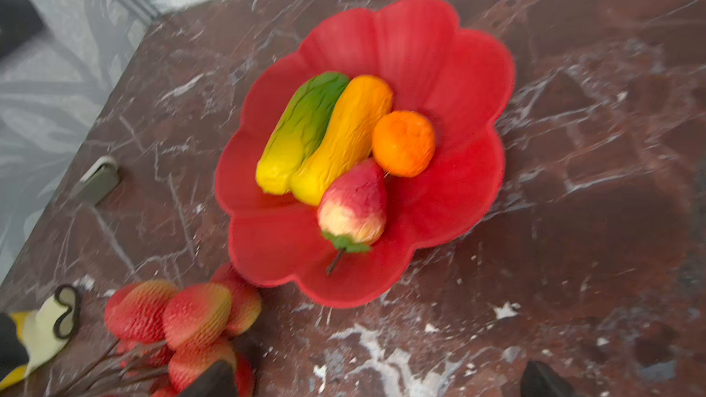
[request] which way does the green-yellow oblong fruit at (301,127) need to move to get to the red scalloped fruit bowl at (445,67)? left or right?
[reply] right
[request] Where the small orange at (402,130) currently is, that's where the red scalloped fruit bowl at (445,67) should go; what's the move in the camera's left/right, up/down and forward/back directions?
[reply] left: 0.038 m / down: 0.055 m / back: 0.026 m
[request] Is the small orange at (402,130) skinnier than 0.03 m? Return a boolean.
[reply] false
